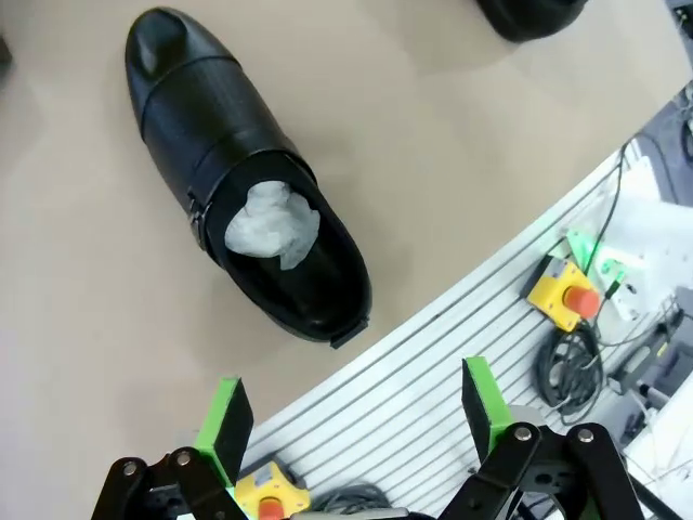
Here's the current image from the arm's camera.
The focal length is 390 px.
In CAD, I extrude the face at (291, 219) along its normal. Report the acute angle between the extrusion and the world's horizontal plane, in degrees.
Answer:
approximately 73°
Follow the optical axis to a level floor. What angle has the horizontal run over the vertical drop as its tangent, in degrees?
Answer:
approximately 16°
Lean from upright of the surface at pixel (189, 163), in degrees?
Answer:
approximately 47°
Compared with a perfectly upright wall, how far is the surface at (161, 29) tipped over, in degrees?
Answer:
approximately 75°
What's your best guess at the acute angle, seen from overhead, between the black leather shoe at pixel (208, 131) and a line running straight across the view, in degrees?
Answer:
approximately 59°
